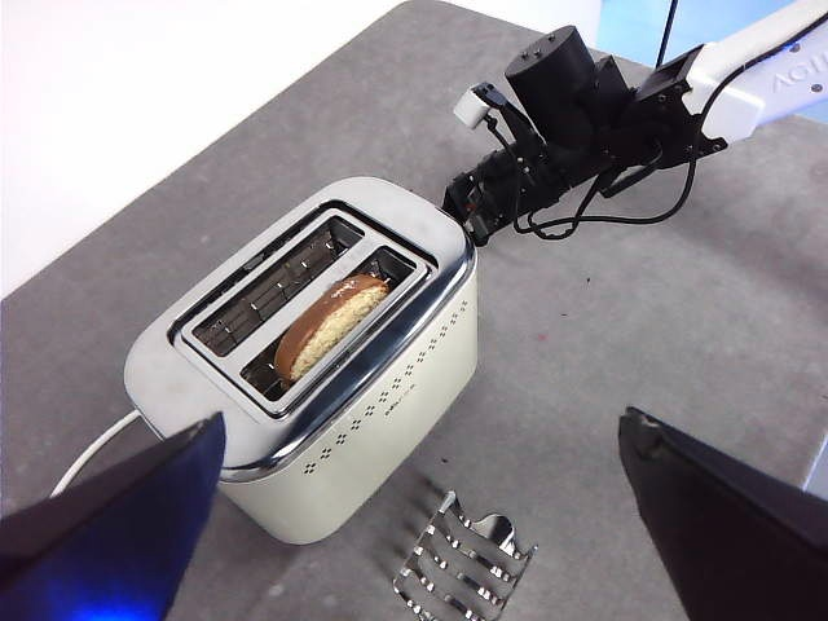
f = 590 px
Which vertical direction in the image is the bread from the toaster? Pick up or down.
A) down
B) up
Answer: B
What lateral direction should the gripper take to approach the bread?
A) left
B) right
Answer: A
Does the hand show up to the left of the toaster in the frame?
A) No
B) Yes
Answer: A
